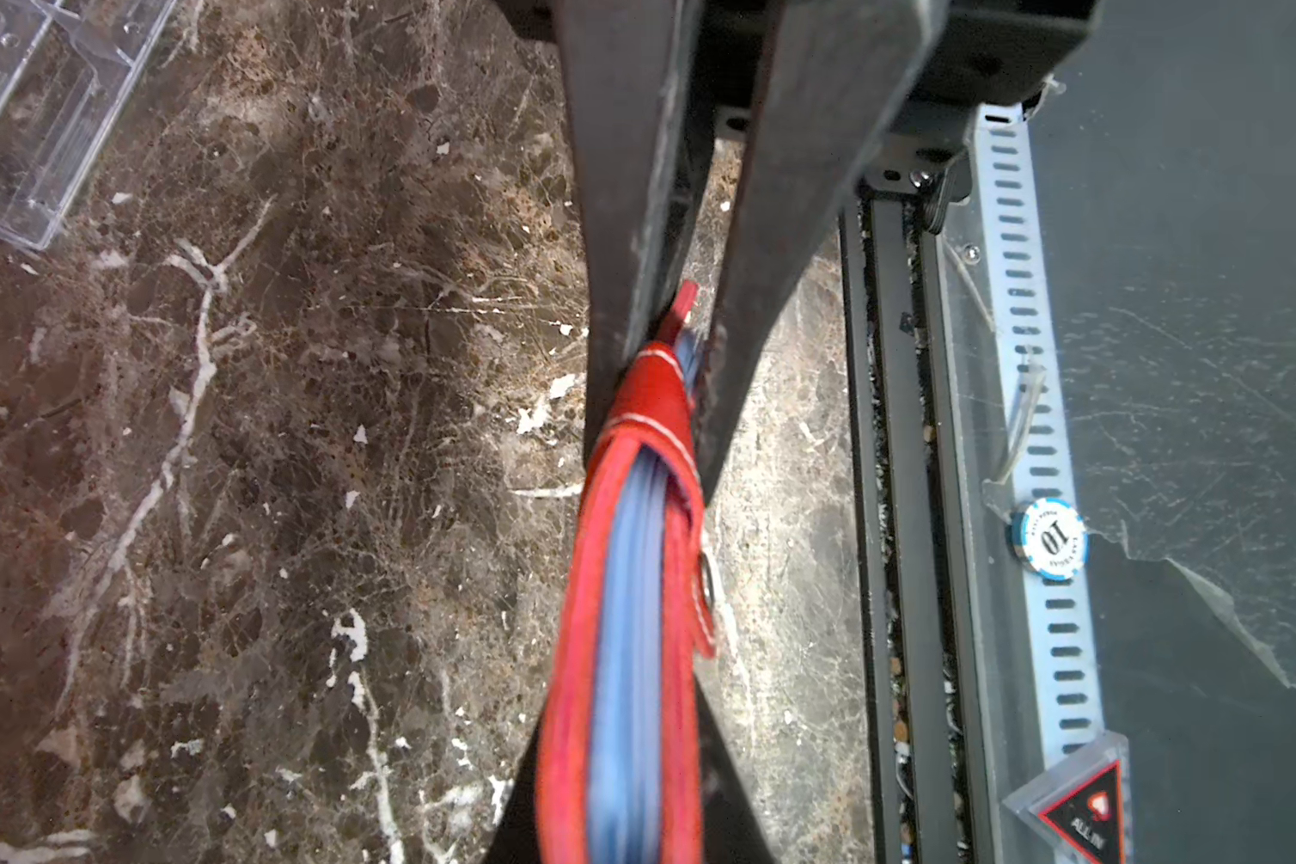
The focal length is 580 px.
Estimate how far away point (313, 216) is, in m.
0.30
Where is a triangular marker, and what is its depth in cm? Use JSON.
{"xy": [1090, 811], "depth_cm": 27.9}
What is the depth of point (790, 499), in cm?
30.4
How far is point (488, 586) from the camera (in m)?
0.28
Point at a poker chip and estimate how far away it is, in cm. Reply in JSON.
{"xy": [1051, 536], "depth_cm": 31.0}
